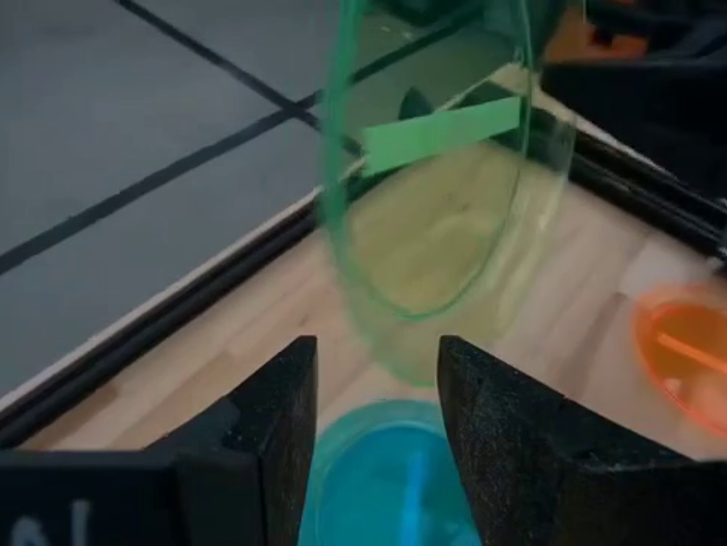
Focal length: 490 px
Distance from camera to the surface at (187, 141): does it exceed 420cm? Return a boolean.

false

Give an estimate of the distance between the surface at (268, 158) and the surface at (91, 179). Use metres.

approx 0.629m

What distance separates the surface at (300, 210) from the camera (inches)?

18.4in.

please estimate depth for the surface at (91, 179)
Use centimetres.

Depth: 166.0cm.

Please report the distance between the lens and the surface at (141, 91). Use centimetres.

203.3cm from the camera.

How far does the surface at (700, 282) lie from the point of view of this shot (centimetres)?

Maybe 49.7cm.

